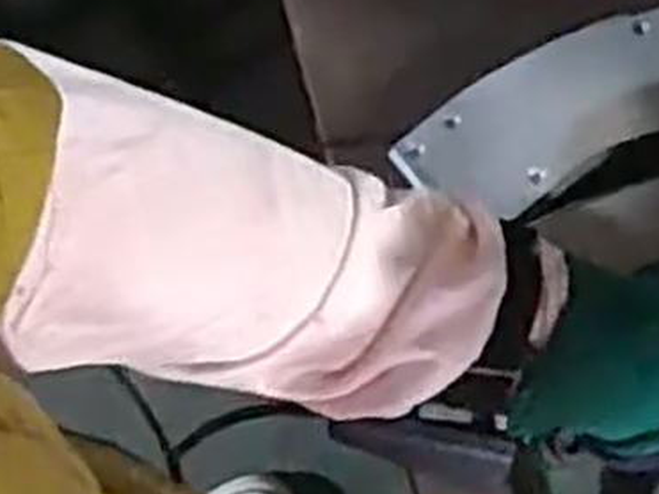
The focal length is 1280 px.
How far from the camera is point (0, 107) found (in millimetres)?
347

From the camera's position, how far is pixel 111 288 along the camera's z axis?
38.6cm

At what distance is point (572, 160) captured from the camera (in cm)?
57.5

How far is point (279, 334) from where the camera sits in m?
0.41

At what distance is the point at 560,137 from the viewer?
57.7cm

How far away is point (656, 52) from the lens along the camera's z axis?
571 millimetres

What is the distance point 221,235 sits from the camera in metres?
0.39

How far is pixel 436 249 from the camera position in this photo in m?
0.41
